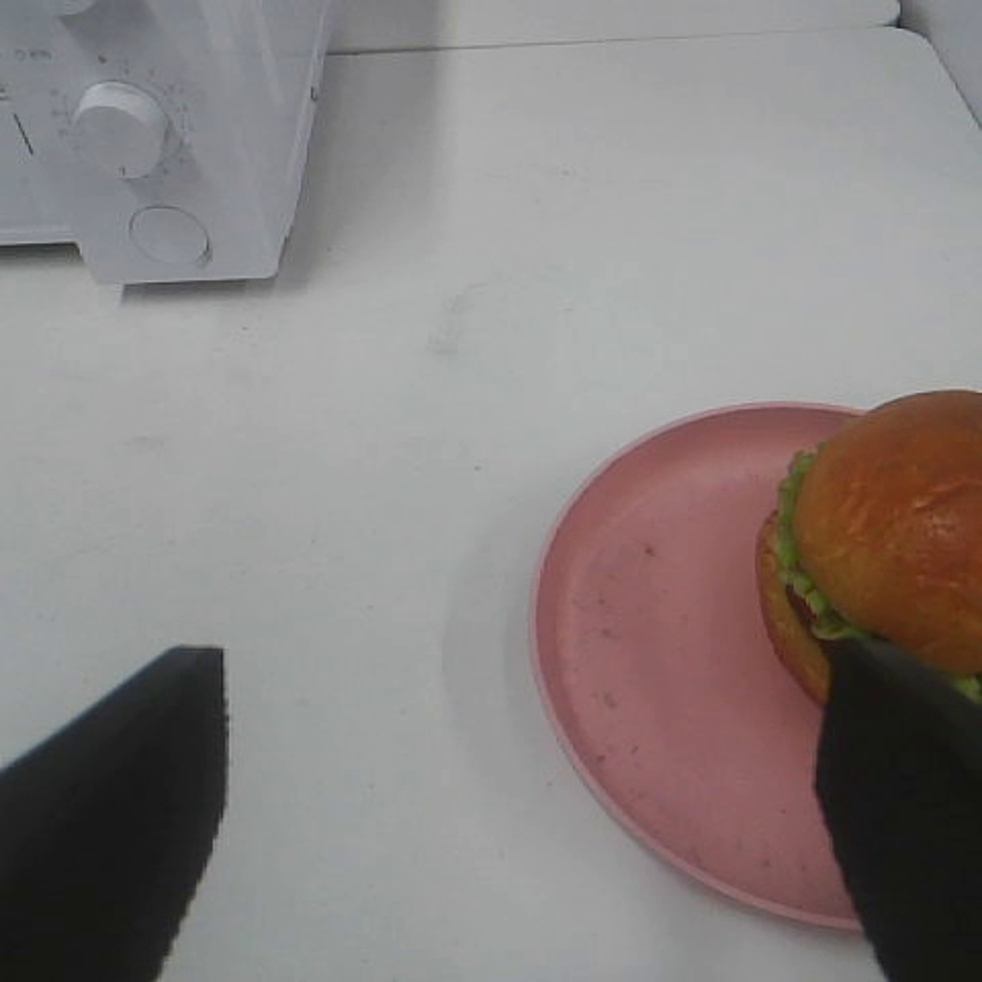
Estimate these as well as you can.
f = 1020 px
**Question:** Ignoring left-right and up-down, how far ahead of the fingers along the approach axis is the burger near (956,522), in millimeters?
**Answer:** 163 mm in the pointing direction.

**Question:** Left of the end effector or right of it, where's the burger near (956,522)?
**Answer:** The burger near (956,522)? right.

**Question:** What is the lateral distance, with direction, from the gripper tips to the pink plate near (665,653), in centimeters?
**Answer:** Approximately 5.7 cm right.

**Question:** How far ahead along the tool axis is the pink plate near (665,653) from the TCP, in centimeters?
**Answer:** That'd be 22.5 cm.

